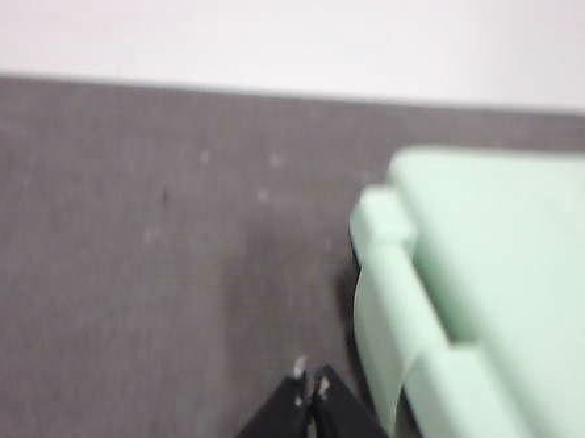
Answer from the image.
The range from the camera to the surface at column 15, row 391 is 28 centimeters.
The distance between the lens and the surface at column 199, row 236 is 41 centimeters.
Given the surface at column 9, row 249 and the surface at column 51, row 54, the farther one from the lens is the surface at column 51, row 54.
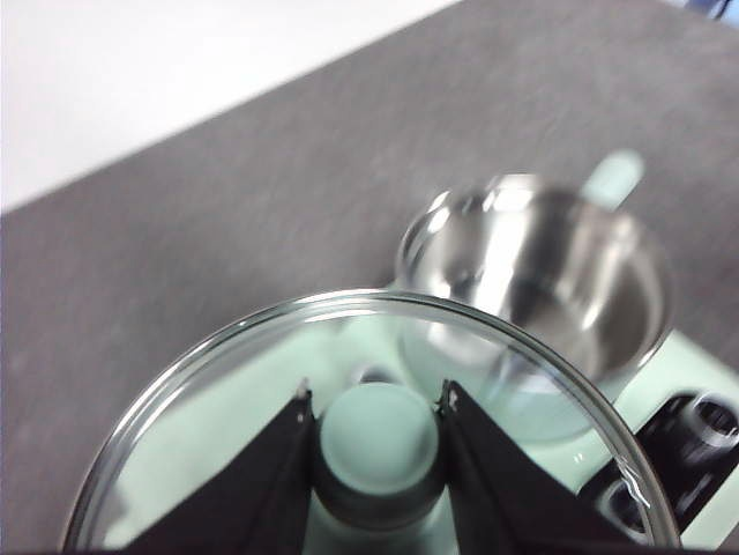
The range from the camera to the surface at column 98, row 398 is 42 centimeters.
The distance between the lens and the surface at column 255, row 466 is 9 centimeters.
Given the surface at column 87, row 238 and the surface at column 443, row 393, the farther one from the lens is the surface at column 87, row 238.
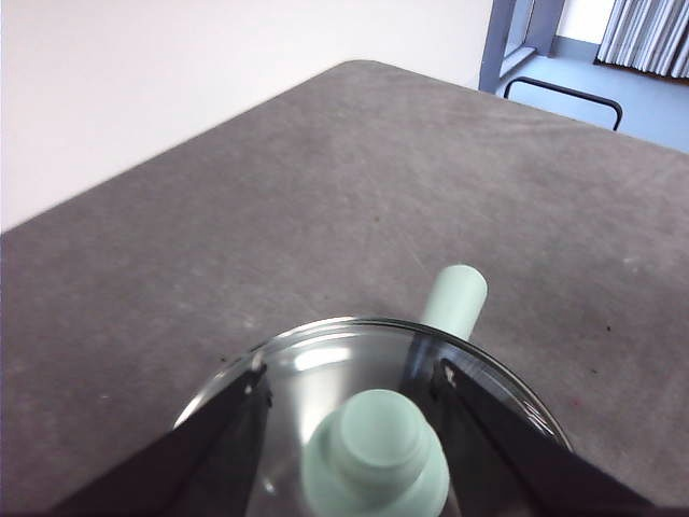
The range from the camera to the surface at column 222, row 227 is 51 centimeters.
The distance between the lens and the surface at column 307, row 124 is 68 centimeters.
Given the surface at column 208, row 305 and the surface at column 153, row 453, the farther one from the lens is the surface at column 208, row 305.
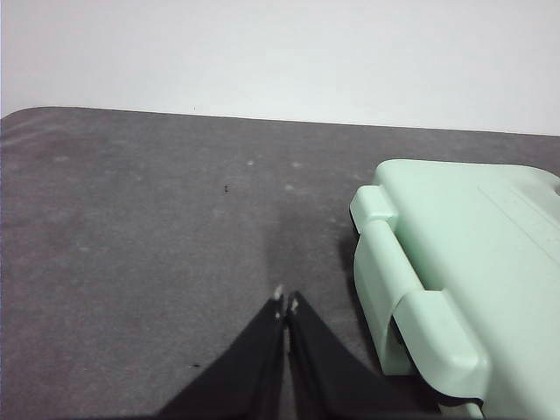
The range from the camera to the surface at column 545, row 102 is 74 centimeters.
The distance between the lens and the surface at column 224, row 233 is 38 centimeters.
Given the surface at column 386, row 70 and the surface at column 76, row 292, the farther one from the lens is the surface at column 386, row 70.
